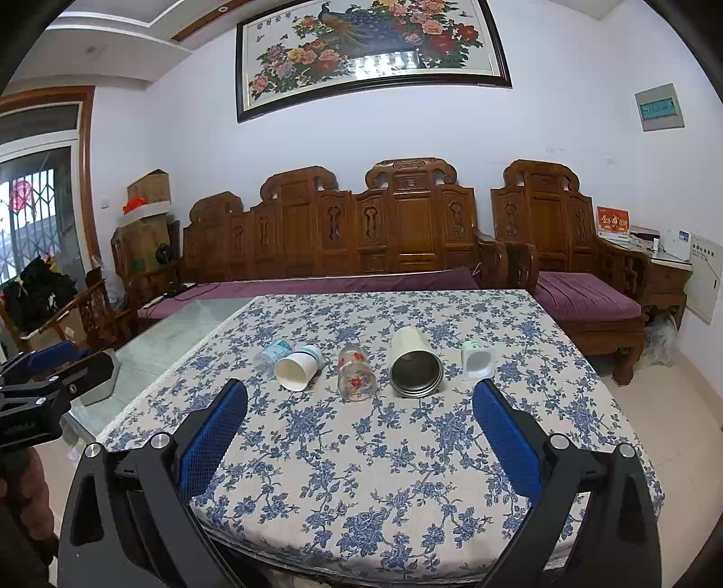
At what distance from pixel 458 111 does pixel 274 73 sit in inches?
49.32

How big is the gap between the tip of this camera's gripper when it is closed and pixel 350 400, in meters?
0.357

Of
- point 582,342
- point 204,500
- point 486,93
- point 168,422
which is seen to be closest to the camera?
point 204,500

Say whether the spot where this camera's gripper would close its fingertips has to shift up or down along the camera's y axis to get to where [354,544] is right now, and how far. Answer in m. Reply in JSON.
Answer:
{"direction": "down", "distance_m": 0.226}

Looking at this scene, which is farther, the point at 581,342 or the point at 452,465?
the point at 581,342

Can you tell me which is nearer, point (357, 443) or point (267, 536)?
point (267, 536)

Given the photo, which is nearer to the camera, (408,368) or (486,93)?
(408,368)

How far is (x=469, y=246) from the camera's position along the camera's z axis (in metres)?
1.432

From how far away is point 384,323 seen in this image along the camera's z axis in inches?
28.75

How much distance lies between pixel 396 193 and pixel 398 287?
58.3cm

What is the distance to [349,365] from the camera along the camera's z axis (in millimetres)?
460

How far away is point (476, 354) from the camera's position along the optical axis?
18.16 inches

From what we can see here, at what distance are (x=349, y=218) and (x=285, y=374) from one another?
1257 millimetres

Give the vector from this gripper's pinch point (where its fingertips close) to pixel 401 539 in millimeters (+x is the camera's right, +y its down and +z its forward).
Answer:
(44, 220, 93)

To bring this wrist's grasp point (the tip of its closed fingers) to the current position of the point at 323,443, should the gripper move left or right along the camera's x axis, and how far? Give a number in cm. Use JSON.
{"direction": "left", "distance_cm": 5.5}

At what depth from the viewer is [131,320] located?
1.530 metres

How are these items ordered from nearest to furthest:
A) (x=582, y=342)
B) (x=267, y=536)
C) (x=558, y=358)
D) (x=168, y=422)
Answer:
(x=267, y=536) < (x=168, y=422) < (x=558, y=358) < (x=582, y=342)

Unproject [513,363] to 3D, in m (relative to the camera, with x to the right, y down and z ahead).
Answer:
(0.309, 0.118, 0.492)

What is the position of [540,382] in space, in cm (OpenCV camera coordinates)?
(33.4, 14.3, 42.3)

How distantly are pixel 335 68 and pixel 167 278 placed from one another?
1.908 meters

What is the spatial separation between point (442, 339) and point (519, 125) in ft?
4.861

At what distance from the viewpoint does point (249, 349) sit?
2.170ft

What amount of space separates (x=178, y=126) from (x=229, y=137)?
667 mm

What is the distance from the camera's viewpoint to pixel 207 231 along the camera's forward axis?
1.830 meters

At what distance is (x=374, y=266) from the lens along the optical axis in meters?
1.578

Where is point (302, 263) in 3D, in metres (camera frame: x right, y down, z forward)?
(-0.352, -0.253, 1.681)

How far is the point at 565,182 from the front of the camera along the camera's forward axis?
3.981ft
